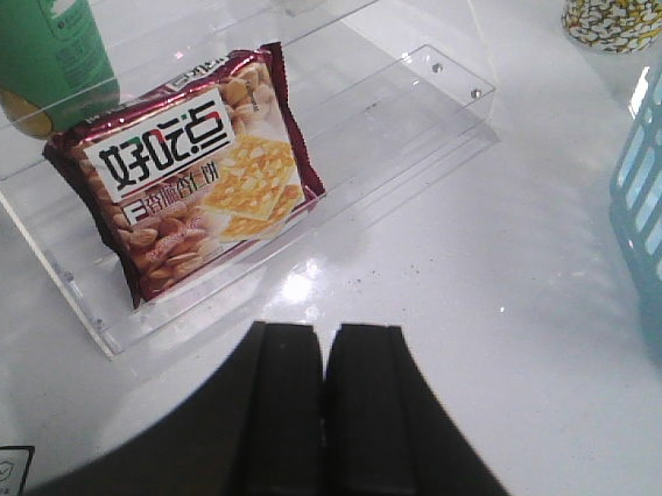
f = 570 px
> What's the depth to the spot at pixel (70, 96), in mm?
307 millimeters from the camera.
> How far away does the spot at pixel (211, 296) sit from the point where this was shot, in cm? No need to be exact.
That's 38 centimeters.
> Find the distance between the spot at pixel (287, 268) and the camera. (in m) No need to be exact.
About 0.39 meters from the camera.
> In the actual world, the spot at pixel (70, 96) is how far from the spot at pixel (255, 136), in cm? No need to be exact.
I get 10 centimeters.
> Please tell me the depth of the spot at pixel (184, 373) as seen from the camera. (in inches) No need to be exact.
I'd estimate 14 inches.
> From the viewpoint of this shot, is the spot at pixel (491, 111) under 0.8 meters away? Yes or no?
yes
